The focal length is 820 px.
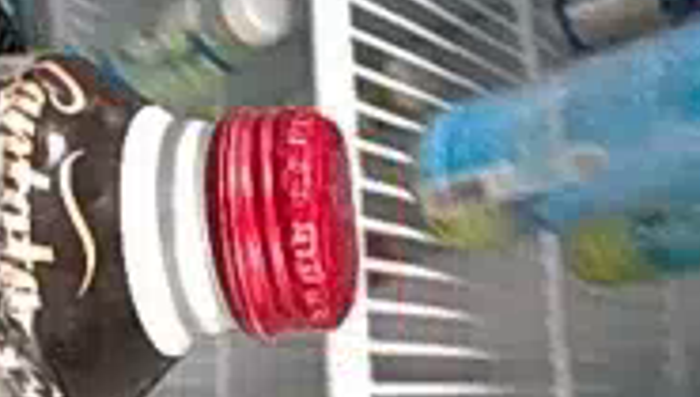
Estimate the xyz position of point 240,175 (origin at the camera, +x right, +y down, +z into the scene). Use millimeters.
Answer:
(-18, -4, 132)

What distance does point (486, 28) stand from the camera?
1.505ft

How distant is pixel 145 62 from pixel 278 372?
11.06 inches

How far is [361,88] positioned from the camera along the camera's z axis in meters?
0.37

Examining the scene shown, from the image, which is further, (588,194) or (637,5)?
(637,5)

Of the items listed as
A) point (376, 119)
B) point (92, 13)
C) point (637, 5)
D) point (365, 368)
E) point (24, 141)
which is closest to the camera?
point (24, 141)

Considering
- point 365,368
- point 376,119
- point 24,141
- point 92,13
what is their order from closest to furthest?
point 24,141 → point 365,368 → point 376,119 → point 92,13

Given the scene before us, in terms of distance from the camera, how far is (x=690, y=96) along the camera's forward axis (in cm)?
29.0

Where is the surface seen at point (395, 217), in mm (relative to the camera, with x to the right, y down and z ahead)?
(19, 9, 368)

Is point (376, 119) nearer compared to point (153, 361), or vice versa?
point (153, 361)

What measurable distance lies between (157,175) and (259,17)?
352 mm

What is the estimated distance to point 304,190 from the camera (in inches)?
5.20

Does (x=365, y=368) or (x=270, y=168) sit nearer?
(x=270, y=168)

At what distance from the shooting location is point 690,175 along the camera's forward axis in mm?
299

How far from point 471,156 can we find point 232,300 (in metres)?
0.23

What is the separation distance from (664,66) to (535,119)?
0.05 metres

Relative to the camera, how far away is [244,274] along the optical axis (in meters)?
0.13

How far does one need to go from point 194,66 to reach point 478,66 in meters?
0.17

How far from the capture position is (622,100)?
1.005ft

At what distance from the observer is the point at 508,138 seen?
337 mm

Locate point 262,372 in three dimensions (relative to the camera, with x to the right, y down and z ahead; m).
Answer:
(-0.071, 0.140, 0.651)

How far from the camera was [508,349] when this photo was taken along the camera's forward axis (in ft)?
1.37
